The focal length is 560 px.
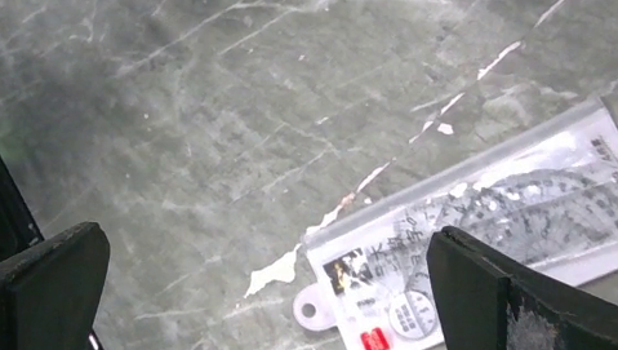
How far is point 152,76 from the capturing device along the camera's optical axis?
1.323 ft

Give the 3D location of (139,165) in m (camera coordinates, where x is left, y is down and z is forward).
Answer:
(0.119, -0.006, 0.389)

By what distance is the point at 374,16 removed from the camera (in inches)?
13.90

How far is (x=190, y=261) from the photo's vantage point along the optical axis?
358 mm

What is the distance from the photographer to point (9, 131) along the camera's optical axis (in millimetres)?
442

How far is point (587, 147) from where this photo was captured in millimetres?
290

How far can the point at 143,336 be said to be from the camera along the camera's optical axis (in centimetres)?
35.6

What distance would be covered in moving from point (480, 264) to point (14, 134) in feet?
1.404

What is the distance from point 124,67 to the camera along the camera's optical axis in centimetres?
41.4

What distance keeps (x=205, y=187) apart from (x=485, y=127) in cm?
17.8

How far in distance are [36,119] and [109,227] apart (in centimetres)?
12.2

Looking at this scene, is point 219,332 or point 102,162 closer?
point 219,332

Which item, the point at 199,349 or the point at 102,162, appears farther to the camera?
the point at 102,162

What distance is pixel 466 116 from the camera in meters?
0.319

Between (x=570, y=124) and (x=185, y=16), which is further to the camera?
(x=185, y=16)

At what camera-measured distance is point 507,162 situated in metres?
0.303

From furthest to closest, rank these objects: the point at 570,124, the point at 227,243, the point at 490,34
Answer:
the point at 227,243, the point at 490,34, the point at 570,124

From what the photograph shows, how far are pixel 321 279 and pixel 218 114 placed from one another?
0.133 meters

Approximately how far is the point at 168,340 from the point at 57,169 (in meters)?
0.162

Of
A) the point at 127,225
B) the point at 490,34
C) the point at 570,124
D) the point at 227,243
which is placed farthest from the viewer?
the point at 127,225

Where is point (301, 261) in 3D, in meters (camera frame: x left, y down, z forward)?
(0.005, 0.051, 0.332)

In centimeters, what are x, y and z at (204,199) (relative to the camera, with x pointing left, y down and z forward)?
(6.9, 1.6, 36.4)

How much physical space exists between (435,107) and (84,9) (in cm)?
29.7
